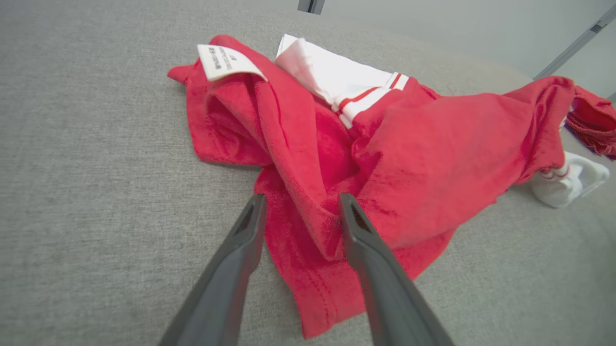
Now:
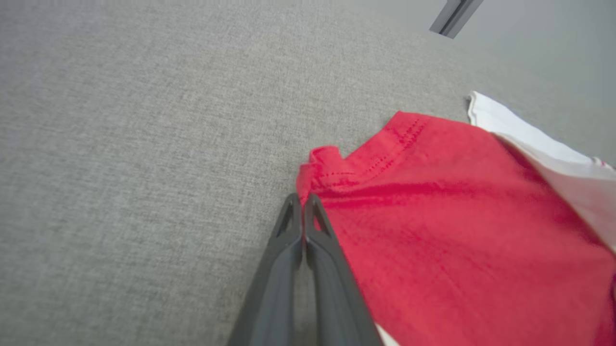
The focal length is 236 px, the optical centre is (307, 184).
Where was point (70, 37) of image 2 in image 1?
out of view
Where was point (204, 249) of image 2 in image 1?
out of view
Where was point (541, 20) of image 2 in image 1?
out of view
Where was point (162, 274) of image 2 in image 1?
out of view
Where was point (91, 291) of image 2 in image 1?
out of view
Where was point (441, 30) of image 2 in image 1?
[308, 9]
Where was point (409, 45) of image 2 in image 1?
[225, 16]
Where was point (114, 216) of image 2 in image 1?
out of view
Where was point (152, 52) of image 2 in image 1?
out of view
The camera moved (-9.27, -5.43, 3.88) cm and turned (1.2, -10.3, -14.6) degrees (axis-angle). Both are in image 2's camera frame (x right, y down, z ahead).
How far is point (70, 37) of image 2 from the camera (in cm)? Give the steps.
In image 1: out of view, so can't triangulate
Estimated depth ≈ 12.7 cm
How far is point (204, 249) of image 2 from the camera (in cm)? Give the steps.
In image 1: out of view, so can't triangulate
Estimated depth ≈ 8.8 cm
